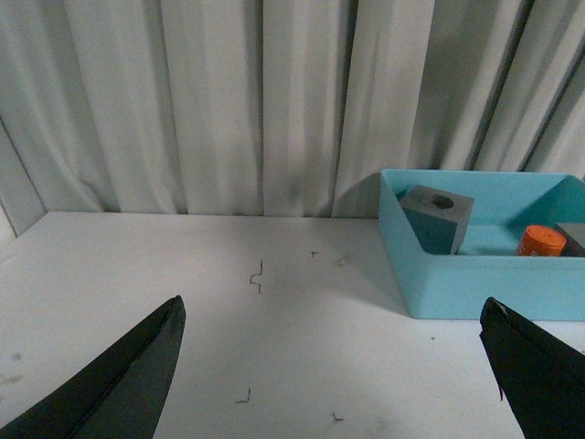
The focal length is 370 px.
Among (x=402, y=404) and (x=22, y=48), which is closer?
(x=402, y=404)

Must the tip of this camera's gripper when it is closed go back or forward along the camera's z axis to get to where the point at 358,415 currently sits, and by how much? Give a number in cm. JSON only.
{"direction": "forward", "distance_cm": 24.5}

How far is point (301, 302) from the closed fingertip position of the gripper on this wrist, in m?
0.384

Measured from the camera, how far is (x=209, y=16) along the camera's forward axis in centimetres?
46.9

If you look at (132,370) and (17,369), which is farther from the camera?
(17,369)

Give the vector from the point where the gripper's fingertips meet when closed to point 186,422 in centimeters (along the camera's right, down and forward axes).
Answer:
(-10.7, 16.4, 23.7)

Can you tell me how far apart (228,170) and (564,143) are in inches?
20.89

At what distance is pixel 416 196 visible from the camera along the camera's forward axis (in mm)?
558

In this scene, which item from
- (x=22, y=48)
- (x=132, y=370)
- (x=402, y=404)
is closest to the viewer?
(x=132, y=370)

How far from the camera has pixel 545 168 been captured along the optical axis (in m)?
0.591

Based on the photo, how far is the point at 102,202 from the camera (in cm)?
65.8

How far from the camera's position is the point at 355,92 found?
0.517 m

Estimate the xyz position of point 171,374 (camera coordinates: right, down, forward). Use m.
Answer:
(-0.031, 0.038, 0.093)

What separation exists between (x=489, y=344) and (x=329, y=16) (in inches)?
18.96

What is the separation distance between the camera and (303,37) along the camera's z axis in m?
0.479

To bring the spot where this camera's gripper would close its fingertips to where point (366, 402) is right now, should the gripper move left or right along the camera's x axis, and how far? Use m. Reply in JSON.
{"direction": "right", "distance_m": 0.064}

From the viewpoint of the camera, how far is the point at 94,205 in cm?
65.0

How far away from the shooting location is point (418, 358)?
402mm

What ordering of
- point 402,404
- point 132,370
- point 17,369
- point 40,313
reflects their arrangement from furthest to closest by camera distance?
point 40,313, point 17,369, point 402,404, point 132,370

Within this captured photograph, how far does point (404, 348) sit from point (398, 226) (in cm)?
16.2

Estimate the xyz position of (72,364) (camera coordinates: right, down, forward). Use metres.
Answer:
(-0.238, 0.151, 0.392)

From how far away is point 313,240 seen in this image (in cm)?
59.3

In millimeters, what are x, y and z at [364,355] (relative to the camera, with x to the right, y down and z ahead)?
(80, 145, 407)

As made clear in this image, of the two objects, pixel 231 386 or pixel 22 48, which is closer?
pixel 231 386

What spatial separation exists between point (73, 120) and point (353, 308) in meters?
0.508

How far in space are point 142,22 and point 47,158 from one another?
28.0cm

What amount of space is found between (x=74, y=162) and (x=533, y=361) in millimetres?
684
